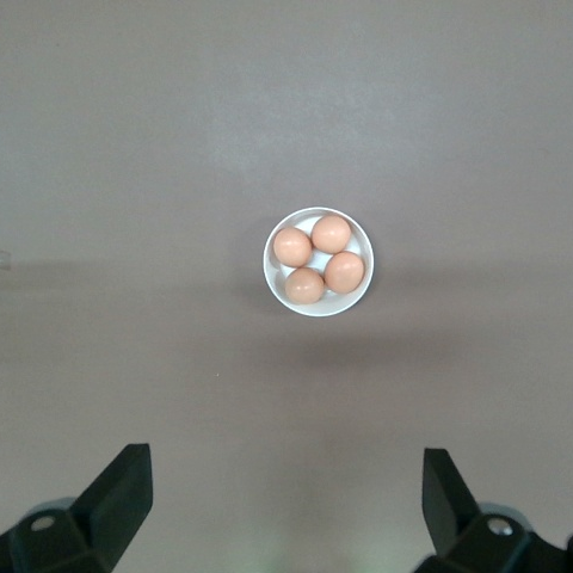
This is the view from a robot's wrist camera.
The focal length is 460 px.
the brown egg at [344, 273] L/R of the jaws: right
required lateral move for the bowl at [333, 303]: right
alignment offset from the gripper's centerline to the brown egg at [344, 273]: 3.8 cm right / 3.6 cm up
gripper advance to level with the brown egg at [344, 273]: 33.7 cm
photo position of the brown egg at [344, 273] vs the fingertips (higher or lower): higher
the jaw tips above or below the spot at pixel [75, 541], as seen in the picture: above
